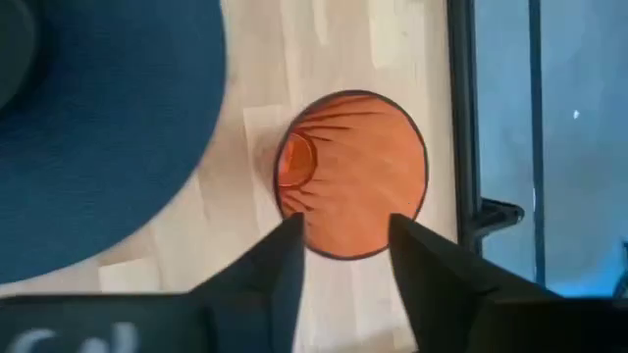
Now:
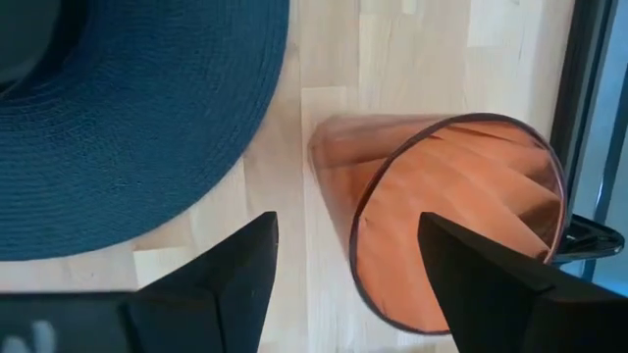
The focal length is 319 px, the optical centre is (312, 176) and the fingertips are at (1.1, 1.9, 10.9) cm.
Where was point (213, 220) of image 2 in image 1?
[175, 230]
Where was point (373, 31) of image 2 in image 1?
[297, 61]
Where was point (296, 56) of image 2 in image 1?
[236, 83]
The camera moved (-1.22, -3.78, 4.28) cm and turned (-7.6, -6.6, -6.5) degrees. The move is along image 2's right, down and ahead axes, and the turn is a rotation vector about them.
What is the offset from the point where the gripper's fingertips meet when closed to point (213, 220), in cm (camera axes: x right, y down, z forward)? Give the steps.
Same point in image 1: (175, 230)
Lens distortion: small
With the camera's turn undone = (175, 230) rotated by (7.6, 6.6, 6.5) degrees = (215, 173)
Shift in y = 173 − 220 = -47 px
Pixels from centre = 173 − 176 = -3 px
Depth = (focal length × move down − pixels from centre × move ahead) / shift = (319 × (-3.78) − (-3) × 4.28) / (-47) = (-1205.82 − (-12.84)) / (-47) = -1192.98 / (-47) = 25.4 cm
Right of the camera = (x − centre x) × depth / focal length = (213 − 312) × 25.4 / 319 = -7.9 cm
Down from the camera = (y − centre y) × depth / focal length = (220 − 176) × 25.4 / 319 = 3.5 cm
From the fingertips = (right, down, depth) − fingertips = (-7.9, 3.5, 25.4) − (1.1, 1.9, 10.9) = (-9.0, 1.6, 14.5) cm
Between the fingers? no
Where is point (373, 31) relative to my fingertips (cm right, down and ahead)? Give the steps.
Same point in image 1: (297, 61)
Lens distortion: small
With the camera's turn undone = (297, 61) rotated by (7.6, 6.6, 6.5) degrees = (350, 11)
Shift in x = 350 − 373 = -23 px
Pixels from centre = 350 − 312 = 38 px
Depth = (focal length × move right − pixels from centre × move ahead) / shift = (319 × (-1.22) − 38 × 4.28) / (-23) = (-389.18 − 162.64) / (-23) = -551.82 / (-23) = 24.0 cm
Right of the camera = (x − centre x) × depth / focal length = (373 − 312) × 24.0 / 319 = 4.6 cm
Down from the camera = (y − centre y) × depth / focal length = (31 − 176) × 24.0 / 319 = -10.9 cm
From the fingertips = (right, down, depth) − fingertips = (4.6, -10.9, 24.0) − (1.1, 1.9, 10.9) = (3.5, -12.8, 13.1) cm
Between the fingers? no
